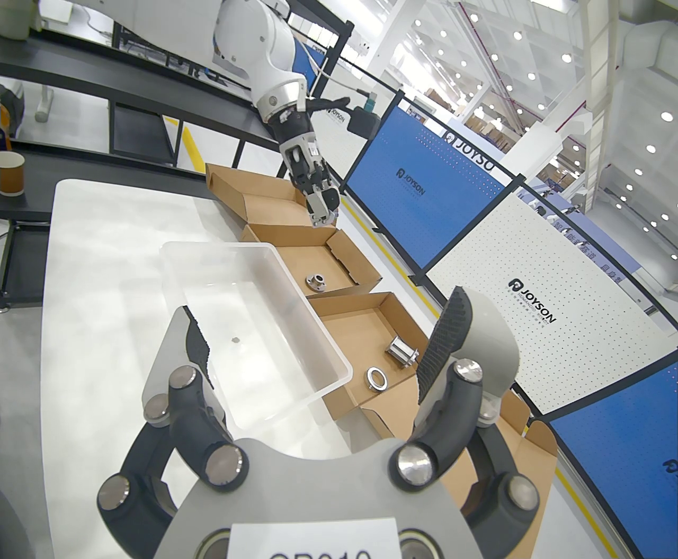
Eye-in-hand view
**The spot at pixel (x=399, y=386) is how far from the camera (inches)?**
16.9 in

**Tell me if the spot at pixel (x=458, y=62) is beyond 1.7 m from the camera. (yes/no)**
yes

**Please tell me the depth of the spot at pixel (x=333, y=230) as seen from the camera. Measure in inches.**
29.9 in

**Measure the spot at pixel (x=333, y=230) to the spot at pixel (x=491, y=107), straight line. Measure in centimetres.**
562.0 cm

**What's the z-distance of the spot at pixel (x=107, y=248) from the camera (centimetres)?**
39.4 cm

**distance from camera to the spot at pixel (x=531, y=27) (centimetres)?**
275.0 cm

